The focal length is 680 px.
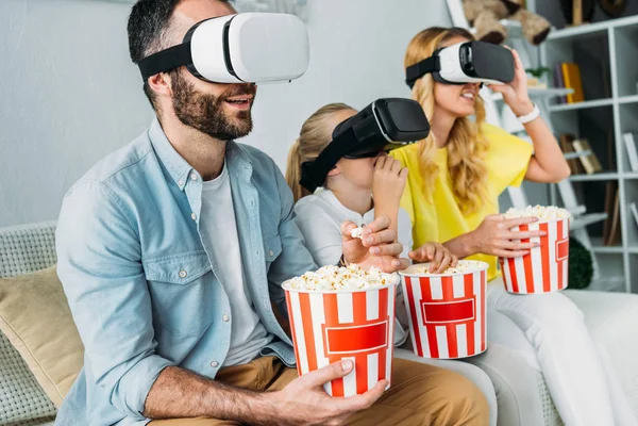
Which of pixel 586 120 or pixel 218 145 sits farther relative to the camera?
pixel 586 120

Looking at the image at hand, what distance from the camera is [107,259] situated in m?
1.11

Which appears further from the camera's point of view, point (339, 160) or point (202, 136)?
point (339, 160)

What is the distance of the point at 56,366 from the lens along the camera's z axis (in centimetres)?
135

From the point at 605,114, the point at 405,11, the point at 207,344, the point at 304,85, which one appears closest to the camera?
the point at 207,344

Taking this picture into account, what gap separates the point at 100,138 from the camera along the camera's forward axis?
1.82m

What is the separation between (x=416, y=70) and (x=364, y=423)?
1056 mm

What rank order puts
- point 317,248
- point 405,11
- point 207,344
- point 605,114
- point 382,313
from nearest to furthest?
point 382,313 → point 207,344 → point 317,248 → point 405,11 → point 605,114

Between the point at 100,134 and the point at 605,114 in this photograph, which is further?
the point at 605,114

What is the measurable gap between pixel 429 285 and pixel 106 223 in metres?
0.60

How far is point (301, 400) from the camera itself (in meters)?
1.01

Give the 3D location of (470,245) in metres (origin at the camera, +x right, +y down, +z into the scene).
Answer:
(0.38, 0.08, 1.70)

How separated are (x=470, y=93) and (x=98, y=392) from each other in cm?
131

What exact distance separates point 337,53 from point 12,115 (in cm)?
122

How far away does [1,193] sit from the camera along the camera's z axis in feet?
5.33

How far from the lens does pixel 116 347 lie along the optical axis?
110cm

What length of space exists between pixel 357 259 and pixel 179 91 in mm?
517

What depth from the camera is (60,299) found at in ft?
4.64

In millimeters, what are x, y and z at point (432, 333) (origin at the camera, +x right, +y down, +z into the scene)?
(224, 238, 1344)

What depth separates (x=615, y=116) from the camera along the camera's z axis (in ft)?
11.5

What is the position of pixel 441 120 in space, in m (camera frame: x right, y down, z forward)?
(0.36, -0.27, 2.01)

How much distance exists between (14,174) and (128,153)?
1.91 feet

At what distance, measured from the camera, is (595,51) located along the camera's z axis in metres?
3.94
